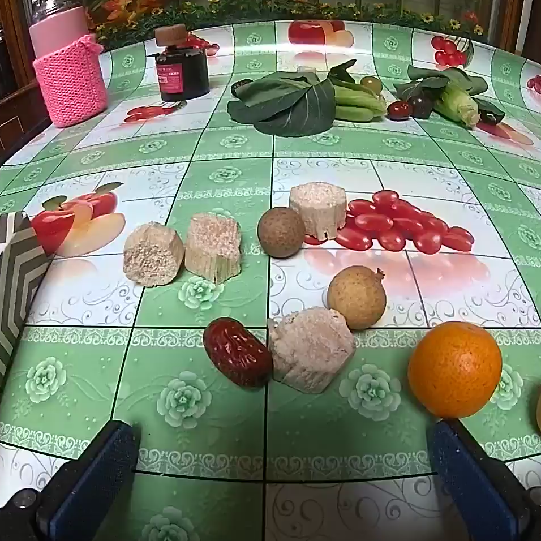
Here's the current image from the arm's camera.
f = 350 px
For the pink knitted bottle to be centred across the width of the image, it must move to the right.
the red date is the destination; in depth from the camera, the pink knitted bottle goes closer
Since the red date won't move, the pink knitted bottle must go to the right in the image to meet it.
The dark jar is the target; the vertical direction the red date needs to travel in the image is up.
Looking at the image, the red date is positioned relative to the pink knitted bottle in this vertical direction: down.
Against the dark jar, in depth from the camera, the red date is closer.
